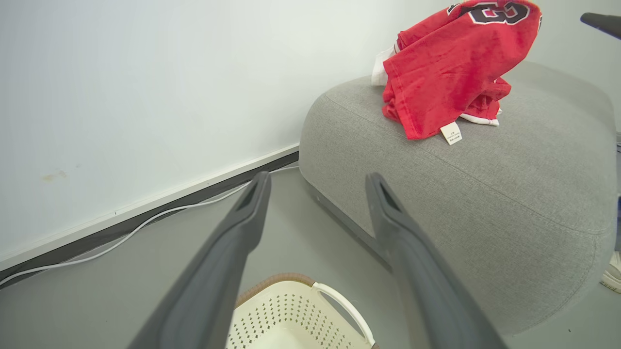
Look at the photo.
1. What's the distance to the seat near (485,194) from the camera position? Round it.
30cm
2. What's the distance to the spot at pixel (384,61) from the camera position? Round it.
39cm
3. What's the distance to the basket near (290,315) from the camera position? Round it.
39cm
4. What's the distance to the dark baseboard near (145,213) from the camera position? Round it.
52cm
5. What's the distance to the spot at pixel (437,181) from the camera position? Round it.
34cm
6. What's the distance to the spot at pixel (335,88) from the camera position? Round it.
50cm
